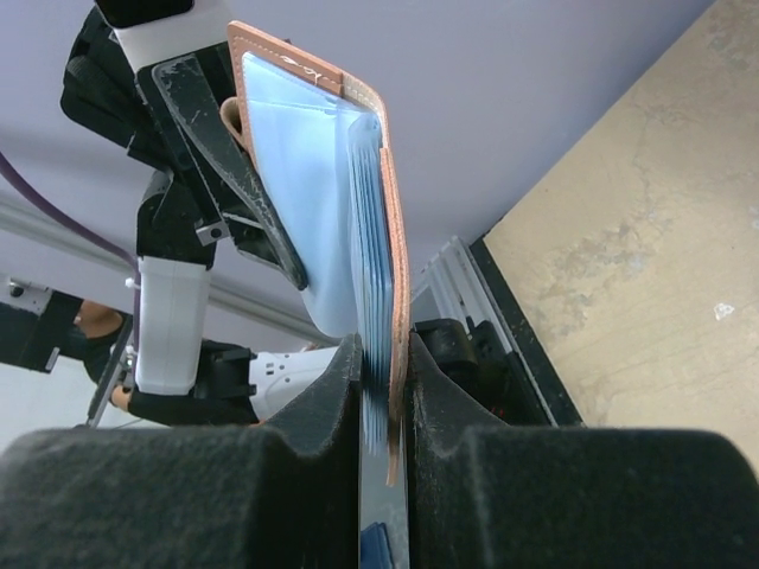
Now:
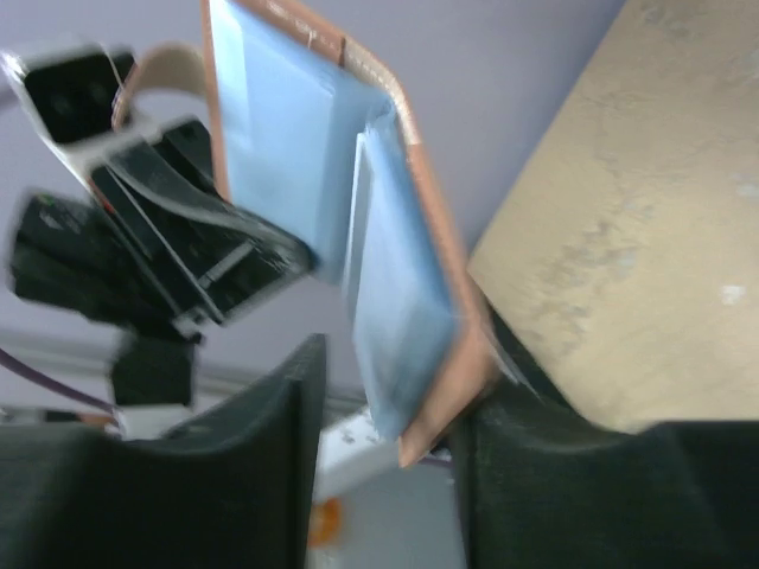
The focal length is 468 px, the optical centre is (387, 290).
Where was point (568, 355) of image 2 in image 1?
[565, 335]
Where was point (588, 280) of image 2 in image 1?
[599, 274]
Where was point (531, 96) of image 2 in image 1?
[585, 91]
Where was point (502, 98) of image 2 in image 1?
[557, 88]
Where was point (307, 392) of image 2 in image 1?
on the gripper
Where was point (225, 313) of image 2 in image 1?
moved
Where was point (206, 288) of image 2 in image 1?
moved
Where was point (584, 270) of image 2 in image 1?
[596, 264]
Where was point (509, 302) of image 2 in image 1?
[520, 279]
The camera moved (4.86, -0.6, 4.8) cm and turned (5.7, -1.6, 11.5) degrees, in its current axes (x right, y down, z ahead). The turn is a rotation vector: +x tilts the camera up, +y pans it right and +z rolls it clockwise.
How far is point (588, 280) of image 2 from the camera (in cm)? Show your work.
Match in image 1: (599, 274)
Lens distortion: small
With the camera's turn undone = (599, 274) rotated by (-5.7, 1.6, -11.5) degrees = (611, 277)
Shift in x = 611 - 588 = 23 px
Pixels from centre = 611 - 387 = 224 px
Depth = (focal length * move right - pixels from centre * move ahead) / shift = (468 * 4.86 - 224 * 4.8) / 23 = (2274.48 - 1075.2) / 23 = 1199.28 / 23 = 52.1 cm
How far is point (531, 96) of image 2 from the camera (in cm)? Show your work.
Match in image 1: (585, 91)
Lens distortion: small
With the camera's turn undone = (585, 91) rotated by (-5.7, 1.6, -11.5) degrees = (554, 107)
Shift in x = 554 - 531 = 23 px
Pixels from centre = 554 - 387 = 167 px
Depth = (focal length * move right - pixels from centre * move ahead) / shift = (468 * 4.86 - 167 * 4.8) / 23 = (2274.48 - 801.6) / 23 = 1472.88 / 23 = 64.0 cm
